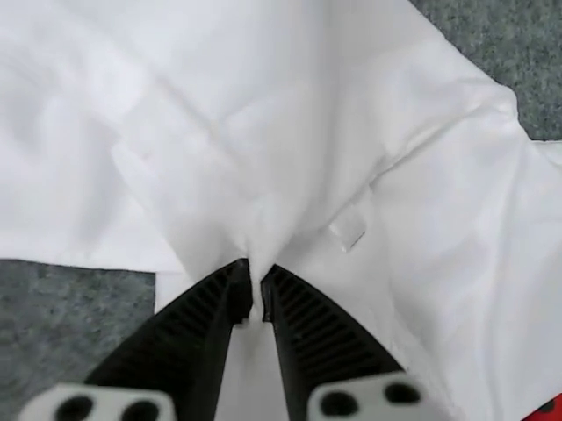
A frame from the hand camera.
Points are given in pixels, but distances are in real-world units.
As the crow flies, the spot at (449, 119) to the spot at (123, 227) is 0.14 meters.
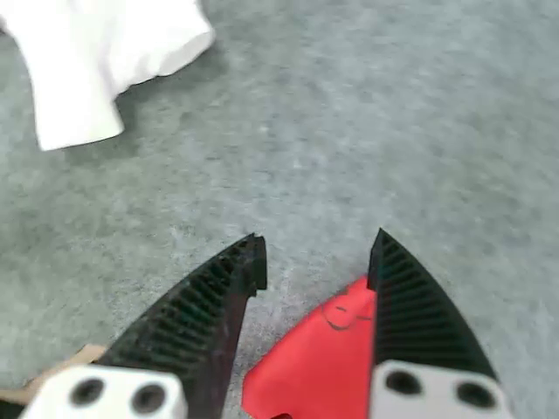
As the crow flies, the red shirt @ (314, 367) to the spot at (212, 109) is 0.20 meters.
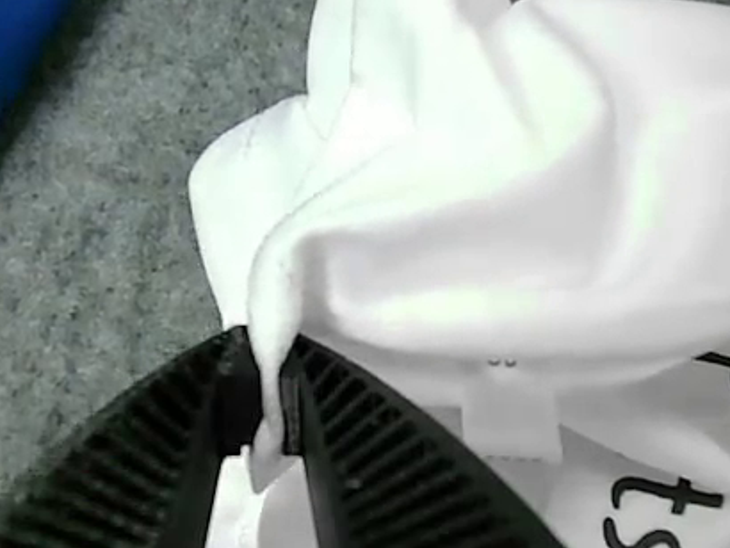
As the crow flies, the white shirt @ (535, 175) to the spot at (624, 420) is 0.05 meters.
